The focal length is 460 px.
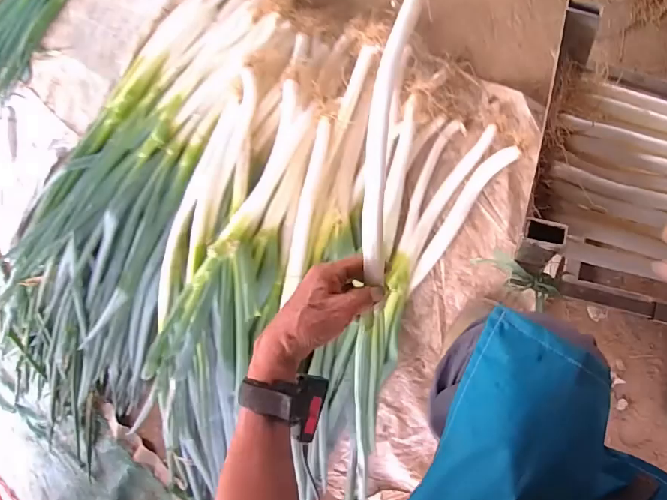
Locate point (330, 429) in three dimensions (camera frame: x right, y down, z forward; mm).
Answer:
(-14, 298, 736)

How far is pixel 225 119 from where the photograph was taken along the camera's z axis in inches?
30.62

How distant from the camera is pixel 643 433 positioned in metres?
0.614

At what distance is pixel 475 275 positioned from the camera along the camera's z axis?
74.1cm

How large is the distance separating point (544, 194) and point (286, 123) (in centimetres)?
44.3

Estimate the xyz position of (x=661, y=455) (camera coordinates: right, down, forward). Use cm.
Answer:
(55.7, 36.7, 59.8)

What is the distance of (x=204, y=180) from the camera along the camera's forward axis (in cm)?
75.1

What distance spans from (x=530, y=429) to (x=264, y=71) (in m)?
0.766

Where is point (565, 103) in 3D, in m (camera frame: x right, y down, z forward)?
(0.264, -0.179, 0.475)

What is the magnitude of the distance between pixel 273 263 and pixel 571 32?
0.551m

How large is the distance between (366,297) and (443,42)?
59.3 cm

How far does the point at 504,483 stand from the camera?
0.284 m

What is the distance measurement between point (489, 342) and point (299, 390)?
0.214 metres

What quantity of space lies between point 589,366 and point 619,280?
485mm

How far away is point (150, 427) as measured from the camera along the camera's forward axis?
0.897 m

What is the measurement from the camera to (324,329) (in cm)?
43.1

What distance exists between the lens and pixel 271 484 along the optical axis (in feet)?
1.211

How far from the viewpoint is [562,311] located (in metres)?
0.691
